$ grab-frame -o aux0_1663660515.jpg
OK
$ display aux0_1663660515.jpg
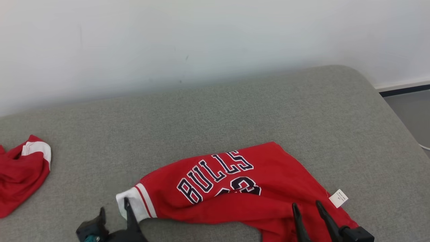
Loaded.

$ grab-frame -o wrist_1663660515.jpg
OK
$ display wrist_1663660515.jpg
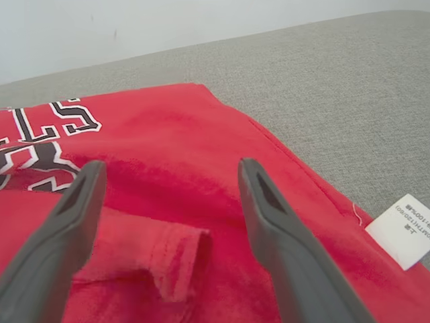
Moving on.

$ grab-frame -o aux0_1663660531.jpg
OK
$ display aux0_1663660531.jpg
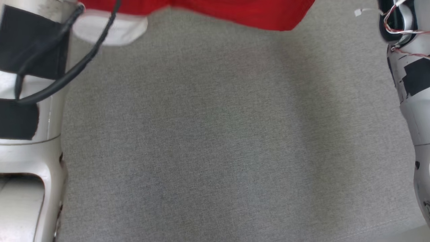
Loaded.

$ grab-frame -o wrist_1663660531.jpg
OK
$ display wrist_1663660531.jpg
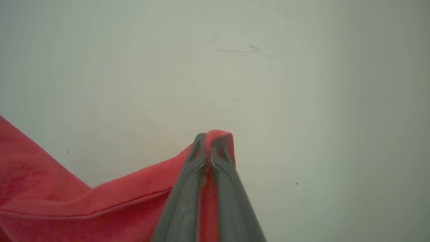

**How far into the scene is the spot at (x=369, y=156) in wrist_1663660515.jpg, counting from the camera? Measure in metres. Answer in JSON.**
{"estimate_m": 0.231}

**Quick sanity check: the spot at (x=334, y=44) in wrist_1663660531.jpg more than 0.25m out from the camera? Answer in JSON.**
{"estimate": true}

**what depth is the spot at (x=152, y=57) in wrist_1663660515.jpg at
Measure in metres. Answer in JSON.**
{"estimate_m": 0.435}

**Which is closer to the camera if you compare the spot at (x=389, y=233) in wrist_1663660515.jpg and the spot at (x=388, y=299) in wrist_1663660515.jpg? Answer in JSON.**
{"estimate": "spot at (x=388, y=299) in wrist_1663660515.jpg"}

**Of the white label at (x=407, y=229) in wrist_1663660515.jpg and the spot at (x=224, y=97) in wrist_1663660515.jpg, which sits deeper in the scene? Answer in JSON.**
{"estimate": "spot at (x=224, y=97) in wrist_1663660515.jpg"}

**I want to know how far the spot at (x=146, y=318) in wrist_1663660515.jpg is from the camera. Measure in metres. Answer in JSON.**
{"estimate_m": 0.138}

